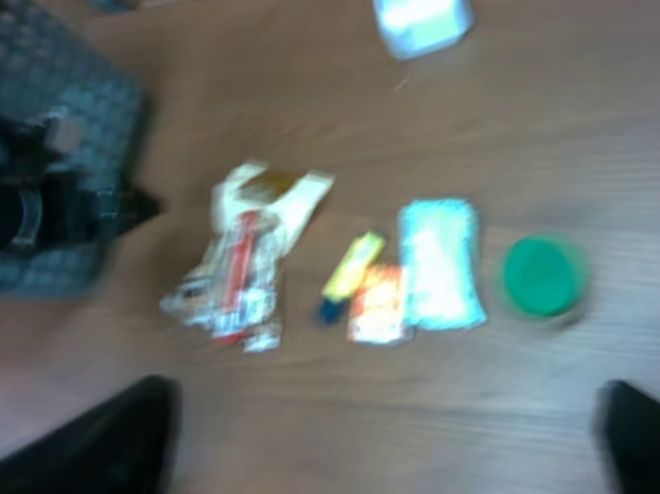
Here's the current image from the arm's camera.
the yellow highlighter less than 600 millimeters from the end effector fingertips yep
